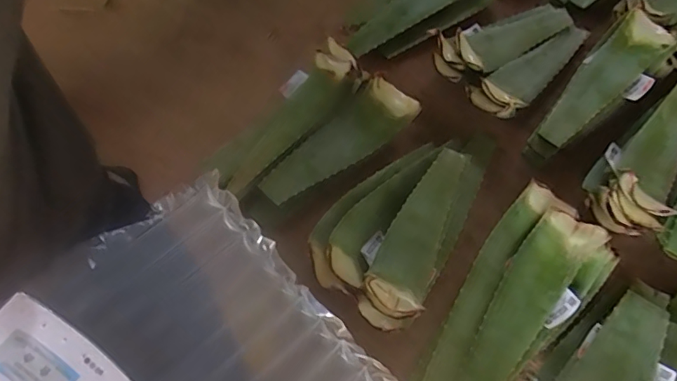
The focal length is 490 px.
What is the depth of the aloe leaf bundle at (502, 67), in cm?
107.8
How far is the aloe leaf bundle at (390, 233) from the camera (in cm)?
86.3
